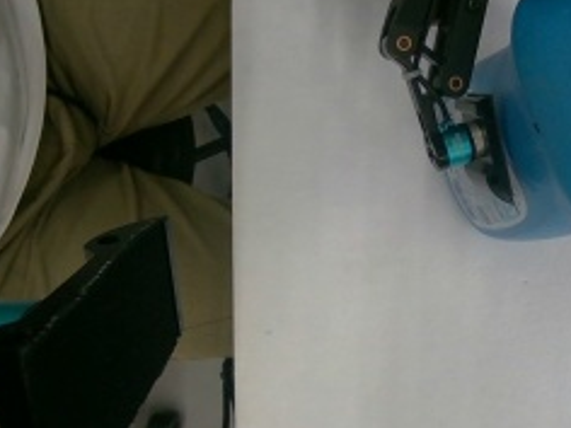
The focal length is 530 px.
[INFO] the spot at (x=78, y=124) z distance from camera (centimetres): 45.0
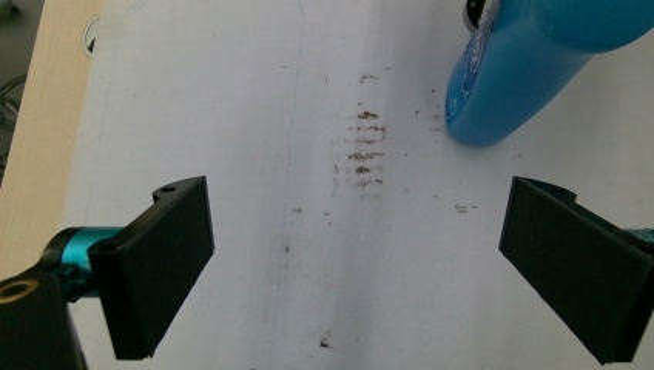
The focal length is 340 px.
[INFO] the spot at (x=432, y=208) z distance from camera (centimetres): 25.2
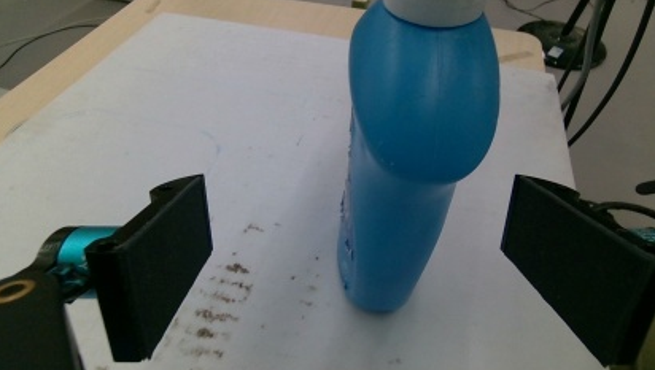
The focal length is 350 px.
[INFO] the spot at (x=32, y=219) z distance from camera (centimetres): 26.1
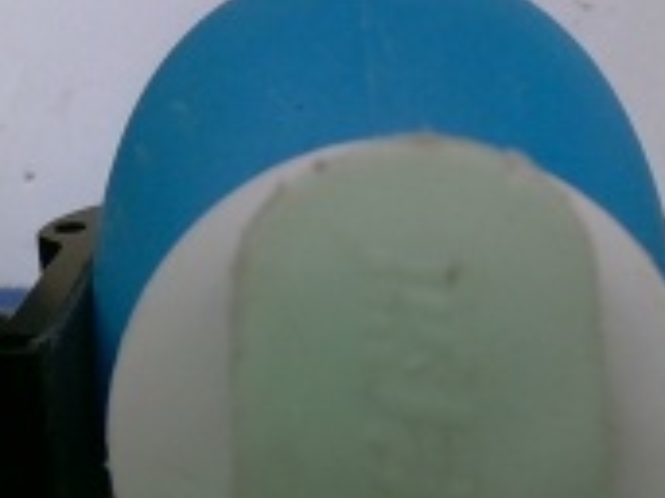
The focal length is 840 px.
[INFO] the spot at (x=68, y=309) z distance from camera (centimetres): 8.7
